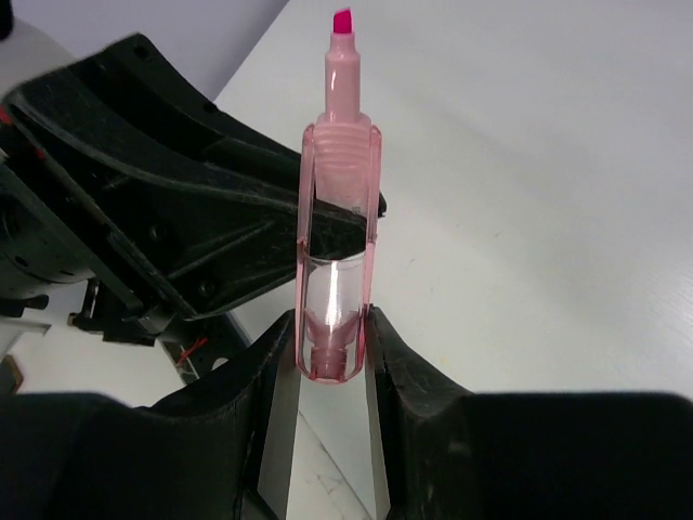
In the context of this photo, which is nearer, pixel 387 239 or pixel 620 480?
pixel 620 480

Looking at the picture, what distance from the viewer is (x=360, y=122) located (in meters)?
0.134

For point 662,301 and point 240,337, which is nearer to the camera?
point 662,301

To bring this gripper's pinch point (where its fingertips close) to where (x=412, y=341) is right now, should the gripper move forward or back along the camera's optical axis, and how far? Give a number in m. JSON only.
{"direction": "forward", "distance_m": 0.236}

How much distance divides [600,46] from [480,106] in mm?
109

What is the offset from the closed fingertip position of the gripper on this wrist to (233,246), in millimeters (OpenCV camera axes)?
(-38, -26, 12)

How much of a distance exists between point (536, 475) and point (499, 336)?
341 mm

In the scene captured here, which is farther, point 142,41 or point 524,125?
point 524,125

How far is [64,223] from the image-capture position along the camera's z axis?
0.149 meters

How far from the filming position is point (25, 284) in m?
0.202

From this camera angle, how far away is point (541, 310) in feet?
1.113

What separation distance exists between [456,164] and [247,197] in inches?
12.03

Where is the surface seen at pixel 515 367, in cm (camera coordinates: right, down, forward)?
(13.3, 8.3, 33.8)

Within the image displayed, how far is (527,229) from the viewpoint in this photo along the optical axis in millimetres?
361

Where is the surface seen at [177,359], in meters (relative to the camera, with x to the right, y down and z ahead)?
(-0.208, 0.116, 0.516)

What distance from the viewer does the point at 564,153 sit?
363 millimetres

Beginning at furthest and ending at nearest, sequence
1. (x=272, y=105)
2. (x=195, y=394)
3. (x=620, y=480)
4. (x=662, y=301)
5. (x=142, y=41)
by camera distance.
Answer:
(x=272, y=105) > (x=662, y=301) > (x=142, y=41) > (x=195, y=394) > (x=620, y=480)

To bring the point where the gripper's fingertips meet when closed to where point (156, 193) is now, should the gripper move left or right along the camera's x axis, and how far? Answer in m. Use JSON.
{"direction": "left", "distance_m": 0.064}

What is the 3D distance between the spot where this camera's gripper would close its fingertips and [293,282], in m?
0.327

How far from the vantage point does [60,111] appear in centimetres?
13.4

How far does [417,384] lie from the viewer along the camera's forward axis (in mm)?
82

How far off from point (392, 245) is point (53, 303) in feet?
1.041

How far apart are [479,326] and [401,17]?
0.367 metres

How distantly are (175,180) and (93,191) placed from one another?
2.9 centimetres

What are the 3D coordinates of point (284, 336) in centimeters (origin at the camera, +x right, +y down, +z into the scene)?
(-1.7, 1.9, 11.3)

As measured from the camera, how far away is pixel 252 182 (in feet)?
0.499

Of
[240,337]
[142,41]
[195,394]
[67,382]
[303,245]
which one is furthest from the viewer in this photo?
[67,382]
